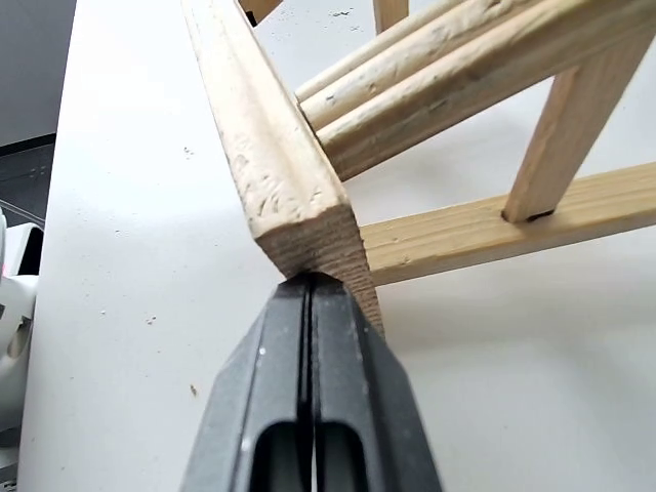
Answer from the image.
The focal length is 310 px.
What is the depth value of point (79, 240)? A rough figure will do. about 24 cm
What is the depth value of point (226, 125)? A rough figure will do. about 10 cm
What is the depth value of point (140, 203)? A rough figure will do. about 26 cm
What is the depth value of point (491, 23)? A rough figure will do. about 8 cm
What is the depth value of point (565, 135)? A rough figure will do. about 12 cm
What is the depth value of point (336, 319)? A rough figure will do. about 7 cm
